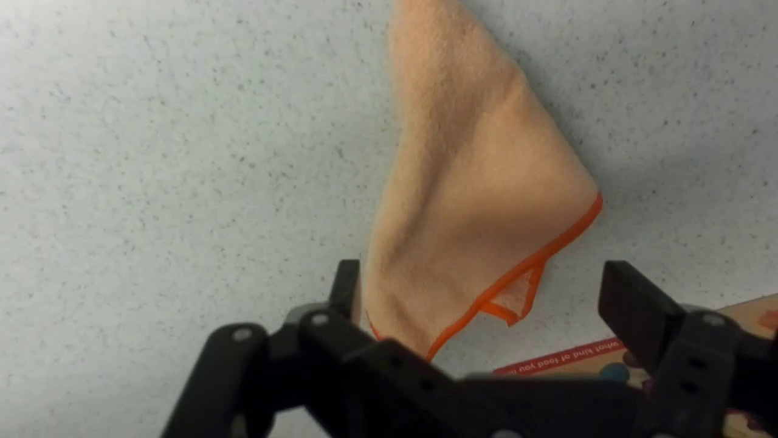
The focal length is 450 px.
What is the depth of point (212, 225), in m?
0.242
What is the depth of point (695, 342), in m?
0.099
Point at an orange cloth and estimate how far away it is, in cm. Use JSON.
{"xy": [493, 199], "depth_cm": 23.2}
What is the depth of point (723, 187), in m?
0.246
